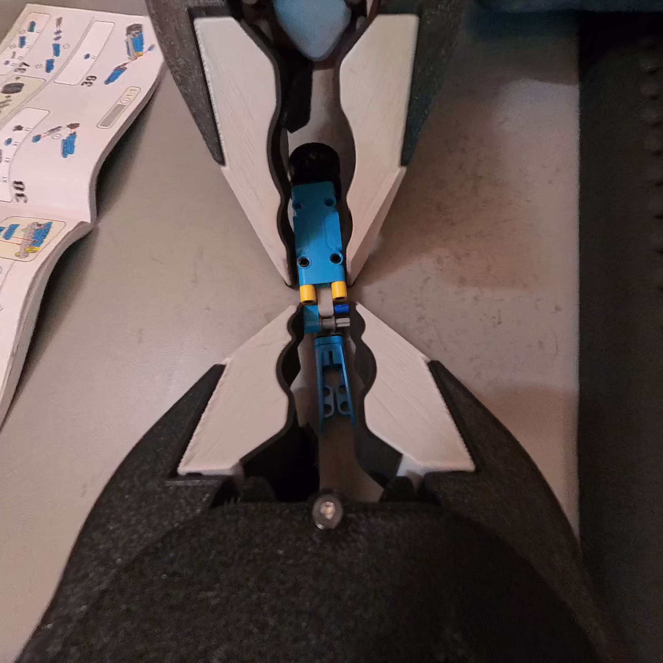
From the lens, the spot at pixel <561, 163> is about 18 cm away.
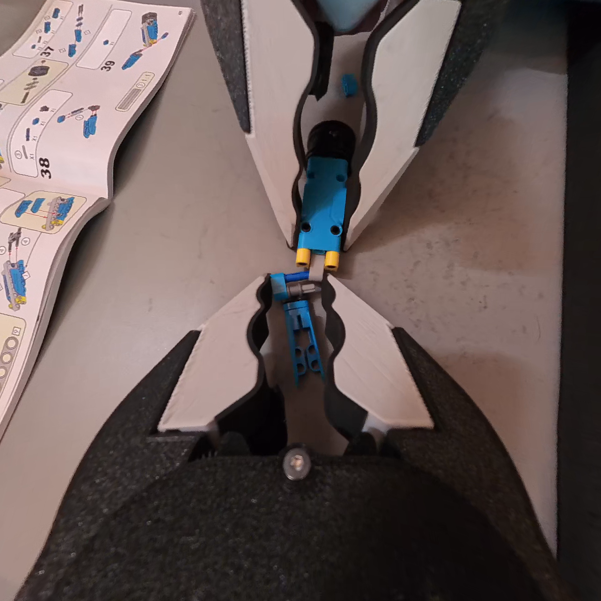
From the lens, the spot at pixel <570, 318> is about 14 cm away.
